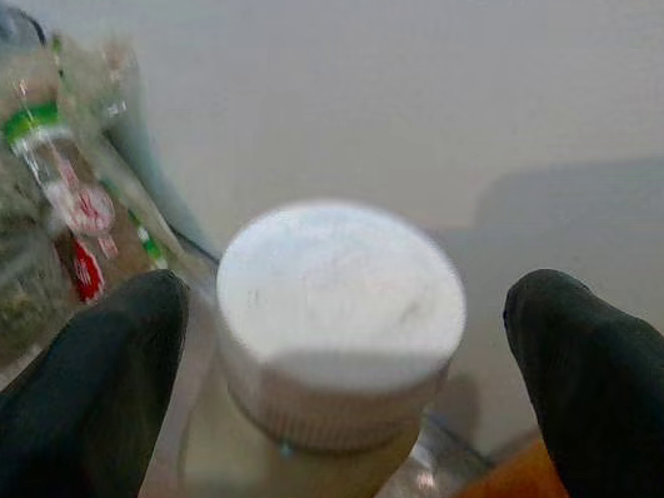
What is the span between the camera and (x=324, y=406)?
6.4 centimetres

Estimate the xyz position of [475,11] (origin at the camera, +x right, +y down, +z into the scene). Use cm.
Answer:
(3.4, -5.6, 12.3)

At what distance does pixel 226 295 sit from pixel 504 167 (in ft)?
0.305

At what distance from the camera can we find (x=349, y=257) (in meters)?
0.080

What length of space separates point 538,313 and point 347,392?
0.149 ft

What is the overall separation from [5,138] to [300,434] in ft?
0.639

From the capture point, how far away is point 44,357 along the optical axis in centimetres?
6.4

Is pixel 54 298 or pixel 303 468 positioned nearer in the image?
pixel 303 468

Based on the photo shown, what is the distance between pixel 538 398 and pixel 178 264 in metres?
0.182

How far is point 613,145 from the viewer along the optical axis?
0.391 ft

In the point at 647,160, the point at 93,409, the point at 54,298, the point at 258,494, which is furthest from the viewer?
the point at 54,298

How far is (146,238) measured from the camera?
0.741 feet

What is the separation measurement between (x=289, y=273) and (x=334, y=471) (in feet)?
0.097

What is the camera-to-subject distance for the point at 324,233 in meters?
0.083

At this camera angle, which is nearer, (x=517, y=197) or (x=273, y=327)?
(x=273, y=327)

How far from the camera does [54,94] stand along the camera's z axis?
21.0cm

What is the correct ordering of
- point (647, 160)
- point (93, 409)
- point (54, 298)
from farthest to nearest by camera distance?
1. point (54, 298)
2. point (647, 160)
3. point (93, 409)

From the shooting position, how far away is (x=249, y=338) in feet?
0.220

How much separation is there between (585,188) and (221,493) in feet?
0.353

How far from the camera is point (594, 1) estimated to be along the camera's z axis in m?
0.109

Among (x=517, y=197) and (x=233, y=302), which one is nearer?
(x=233, y=302)

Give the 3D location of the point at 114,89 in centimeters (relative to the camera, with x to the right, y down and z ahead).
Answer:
(-9.4, -6.9, 21.5)

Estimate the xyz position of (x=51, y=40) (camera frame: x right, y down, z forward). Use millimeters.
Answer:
(-125, -93, 221)
